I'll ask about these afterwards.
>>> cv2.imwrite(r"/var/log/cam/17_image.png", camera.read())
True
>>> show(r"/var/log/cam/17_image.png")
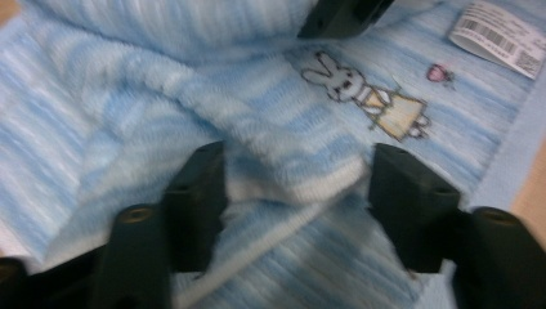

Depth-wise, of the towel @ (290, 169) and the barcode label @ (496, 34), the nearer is the towel.
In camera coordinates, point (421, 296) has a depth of 4.0 in.
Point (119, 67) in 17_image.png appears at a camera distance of 4.2 in.
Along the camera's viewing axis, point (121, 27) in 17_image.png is 4.6 in out.
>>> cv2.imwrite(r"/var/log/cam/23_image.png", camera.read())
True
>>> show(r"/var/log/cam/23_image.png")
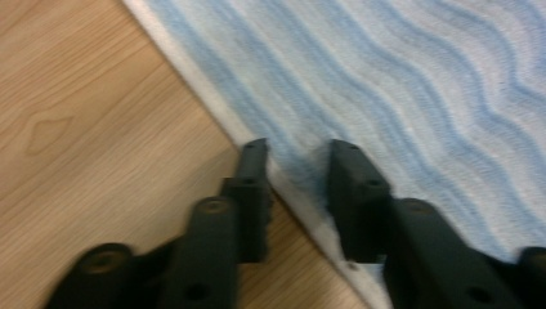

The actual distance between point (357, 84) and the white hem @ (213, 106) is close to 2.5 in.
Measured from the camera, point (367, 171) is 3.1 in away.
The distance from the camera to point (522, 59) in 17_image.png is 5.0 in.
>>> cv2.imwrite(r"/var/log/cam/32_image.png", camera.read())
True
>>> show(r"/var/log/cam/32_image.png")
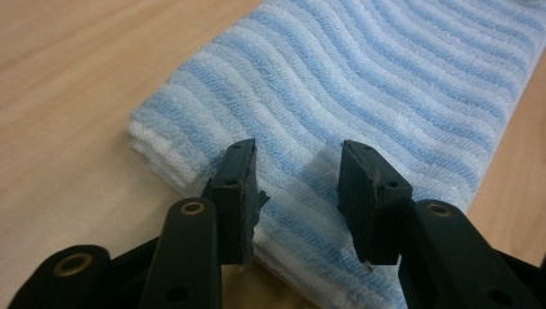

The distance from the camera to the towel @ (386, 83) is 5.5 in.
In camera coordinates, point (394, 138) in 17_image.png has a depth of 4.8 in.
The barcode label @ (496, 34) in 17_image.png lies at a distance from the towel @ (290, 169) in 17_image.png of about 5.0 in.
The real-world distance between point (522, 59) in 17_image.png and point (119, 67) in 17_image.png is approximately 6.9 in.
